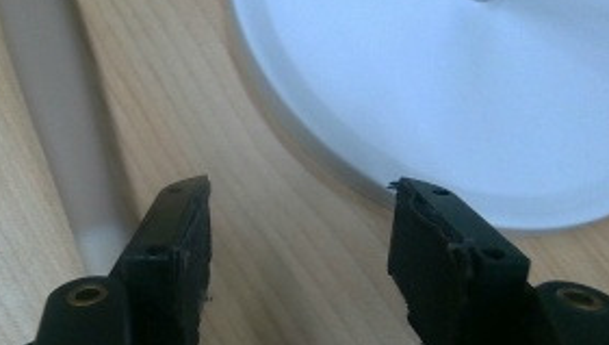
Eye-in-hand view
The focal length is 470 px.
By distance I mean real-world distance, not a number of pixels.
Pixel column 376, row 274 and pixel column 107, row 142 are 10.2 centimeters apart.
The distance from the camera to pixel column 107, row 142 is 15.2 centimeters.
Looking at pixel column 584, row 335 and pixel column 402, row 79, the camera sits closer to pixel column 584, row 335.
The distance from the camera to pixel column 376, row 274 is 16.5 centimeters.
Pixel column 313, row 14 sits 18.3 centimeters from the camera.
From pixel column 337, row 152 to pixel column 402, row 79 it is 4.2 centimeters.
